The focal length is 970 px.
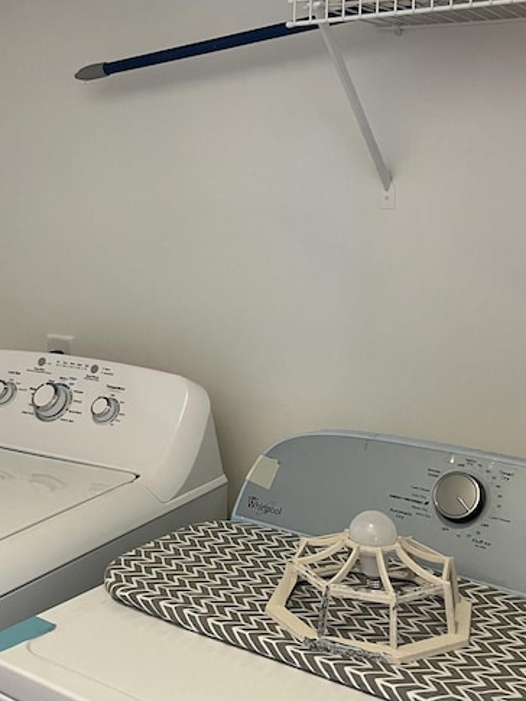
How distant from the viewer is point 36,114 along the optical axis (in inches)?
78.7

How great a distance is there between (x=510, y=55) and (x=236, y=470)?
0.87 m

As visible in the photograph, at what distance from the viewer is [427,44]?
59.6 inches

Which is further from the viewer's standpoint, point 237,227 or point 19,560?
point 237,227

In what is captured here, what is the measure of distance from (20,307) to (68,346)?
0.55ft

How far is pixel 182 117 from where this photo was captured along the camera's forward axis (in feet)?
5.88

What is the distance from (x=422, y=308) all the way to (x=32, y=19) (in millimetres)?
1042

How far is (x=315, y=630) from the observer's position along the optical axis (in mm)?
1144

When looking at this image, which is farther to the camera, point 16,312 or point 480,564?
point 16,312

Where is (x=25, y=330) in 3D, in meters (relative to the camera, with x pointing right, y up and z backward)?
(-0.52, 0.04, -2.09)

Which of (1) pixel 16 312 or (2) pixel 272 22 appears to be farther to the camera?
(1) pixel 16 312

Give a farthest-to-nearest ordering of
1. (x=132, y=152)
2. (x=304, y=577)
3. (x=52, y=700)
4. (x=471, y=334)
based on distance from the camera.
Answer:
(x=132, y=152), (x=471, y=334), (x=304, y=577), (x=52, y=700)

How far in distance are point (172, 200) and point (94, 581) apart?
76cm

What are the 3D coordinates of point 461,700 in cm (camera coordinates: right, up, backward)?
(20, -35, -101)

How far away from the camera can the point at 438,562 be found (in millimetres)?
1239

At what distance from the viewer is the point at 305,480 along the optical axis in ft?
4.94

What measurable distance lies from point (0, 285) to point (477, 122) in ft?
3.68

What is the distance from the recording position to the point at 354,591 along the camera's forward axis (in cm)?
114

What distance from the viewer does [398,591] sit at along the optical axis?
1252mm

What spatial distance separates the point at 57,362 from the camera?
5.86 feet

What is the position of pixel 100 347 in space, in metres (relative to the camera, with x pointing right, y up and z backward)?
(-0.33, 0.01, -1.97)

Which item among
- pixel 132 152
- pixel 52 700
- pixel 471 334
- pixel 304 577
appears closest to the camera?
pixel 52 700

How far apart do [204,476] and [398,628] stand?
574mm
